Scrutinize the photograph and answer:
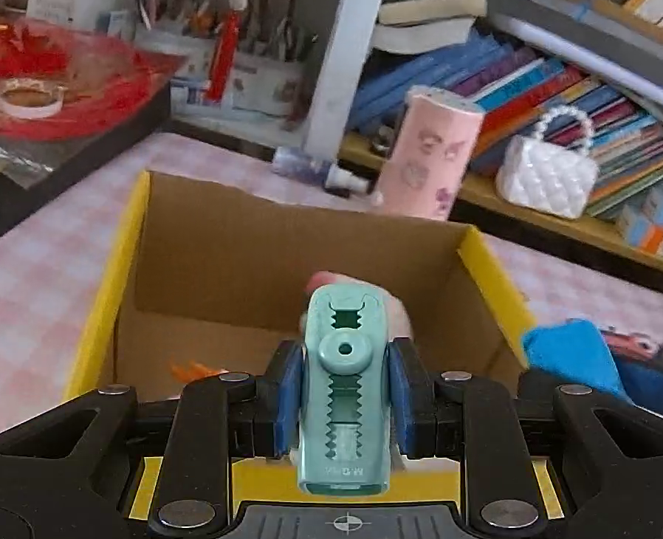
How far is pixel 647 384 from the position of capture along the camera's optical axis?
19.2 cm

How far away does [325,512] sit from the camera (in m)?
0.06

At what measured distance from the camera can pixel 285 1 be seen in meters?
0.82

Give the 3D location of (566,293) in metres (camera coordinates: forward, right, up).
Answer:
(0.606, 0.275, -0.032)

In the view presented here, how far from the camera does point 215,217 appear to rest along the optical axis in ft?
1.18

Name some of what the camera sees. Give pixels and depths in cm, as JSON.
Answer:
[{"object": "teal plastic clip", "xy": [345, 393], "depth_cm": 12.3}, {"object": "pink checked tablecloth", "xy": [2, 301], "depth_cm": 35.7}, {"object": "open cardboard box", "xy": [290, 257], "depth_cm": 38.3}]

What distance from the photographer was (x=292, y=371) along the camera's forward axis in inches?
4.59

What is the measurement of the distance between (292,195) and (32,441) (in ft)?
1.84

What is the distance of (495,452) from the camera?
0.248 ft

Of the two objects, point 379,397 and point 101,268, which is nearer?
point 379,397

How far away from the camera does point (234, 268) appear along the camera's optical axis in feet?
1.26

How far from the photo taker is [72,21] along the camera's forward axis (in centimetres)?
71.0

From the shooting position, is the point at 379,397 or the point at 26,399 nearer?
the point at 379,397

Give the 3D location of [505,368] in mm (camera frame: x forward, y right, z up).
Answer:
(323, 106, -62)

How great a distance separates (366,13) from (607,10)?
0.963 feet

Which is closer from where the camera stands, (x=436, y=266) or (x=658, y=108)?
(x=436, y=266)

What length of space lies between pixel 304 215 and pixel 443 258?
0.11m

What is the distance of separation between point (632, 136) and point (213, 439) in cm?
76.6
